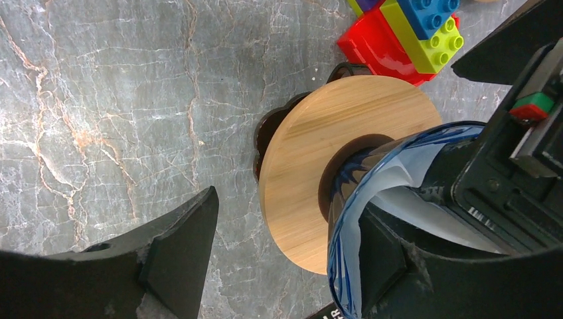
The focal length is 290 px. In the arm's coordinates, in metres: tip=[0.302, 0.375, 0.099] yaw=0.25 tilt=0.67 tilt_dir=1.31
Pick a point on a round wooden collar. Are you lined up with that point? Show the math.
Round wooden collar: pixel (364, 106)
Spot straight below the gripper: (277, 192)
Gap right in the image ≈ 0.046 m
Gap up in the image ≈ 0.043 m
Image right, in the arm's axes = (cos(yaw), sin(yaw)) = (cos(0.25), sin(0.25)) = (0.969, 0.247)
Image up, in the arm's axes = (-sin(yaw), cos(yaw)) = (-0.247, 0.969)
Move = gap right · image right + gap up · image up = 0.046 · (0.969, 0.247) + 0.043 · (-0.247, 0.969) = (0.034, 0.053) m
Goal = tip + move = (0.302, 0.375) + (0.034, 0.053) = (0.336, 0.428) m
Length of the move = √(0.034² + 0.053²) = 0.063 m
Lined up (within 0.02 m)? 0.063 ≥ 0.02, so no
